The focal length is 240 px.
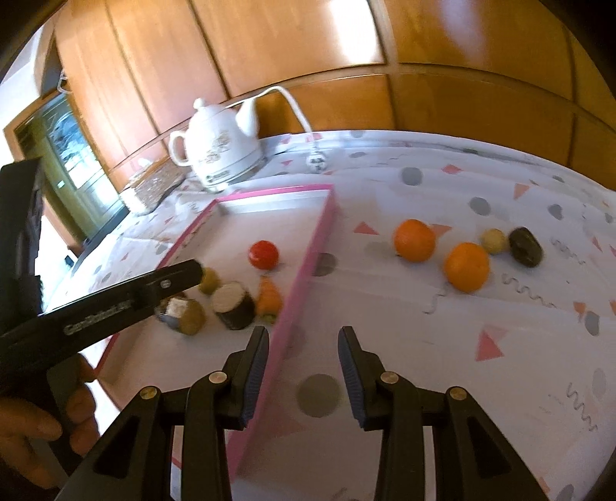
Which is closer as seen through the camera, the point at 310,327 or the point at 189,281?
the point at 189,281

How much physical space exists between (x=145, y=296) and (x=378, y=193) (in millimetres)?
272

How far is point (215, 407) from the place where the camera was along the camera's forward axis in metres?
0.063

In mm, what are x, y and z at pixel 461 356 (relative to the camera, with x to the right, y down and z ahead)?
(113, 62, 132)

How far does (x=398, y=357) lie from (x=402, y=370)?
0.010 meters

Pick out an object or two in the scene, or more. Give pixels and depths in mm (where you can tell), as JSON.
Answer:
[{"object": "small carrot", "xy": [268, 298], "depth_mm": 184}, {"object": "white electric kettle", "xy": [221, 145], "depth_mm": 375}, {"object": "small beige ball", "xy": [494, 241], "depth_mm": 173}, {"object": "dark fruit", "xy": [526, 247]}, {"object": "red tomato", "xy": [263, 254], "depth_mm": 221}, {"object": "pink-rimmed tray", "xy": [308, 247]}]

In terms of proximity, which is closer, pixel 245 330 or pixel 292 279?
pixel 245 330

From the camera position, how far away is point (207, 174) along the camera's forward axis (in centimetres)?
41.6

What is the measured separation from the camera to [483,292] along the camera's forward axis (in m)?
0.159

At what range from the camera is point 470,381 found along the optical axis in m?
0.118

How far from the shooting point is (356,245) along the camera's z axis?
0.748 feet

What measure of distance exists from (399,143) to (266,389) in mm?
432

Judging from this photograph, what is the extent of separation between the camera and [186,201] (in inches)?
17.48

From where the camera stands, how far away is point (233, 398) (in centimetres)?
6.9

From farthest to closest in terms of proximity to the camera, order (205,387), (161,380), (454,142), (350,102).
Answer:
1. (350,102)
2. (454,142)
3. (161,380)
4. (205,387)

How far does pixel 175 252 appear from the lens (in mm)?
272

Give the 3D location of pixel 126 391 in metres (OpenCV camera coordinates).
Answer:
(-0.183, 0.127, 0.169)

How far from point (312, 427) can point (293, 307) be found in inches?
3.46
